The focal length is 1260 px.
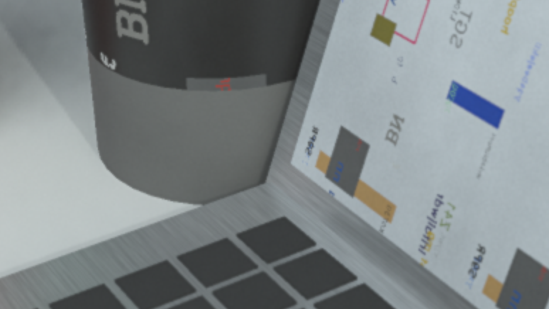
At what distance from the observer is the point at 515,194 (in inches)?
11.75

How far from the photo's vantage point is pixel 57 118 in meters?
0.44

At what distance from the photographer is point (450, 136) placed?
316 mm

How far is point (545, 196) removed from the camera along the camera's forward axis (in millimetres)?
291

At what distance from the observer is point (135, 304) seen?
324mm

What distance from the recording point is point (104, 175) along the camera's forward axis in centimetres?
40.3

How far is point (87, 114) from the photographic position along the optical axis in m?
0.44
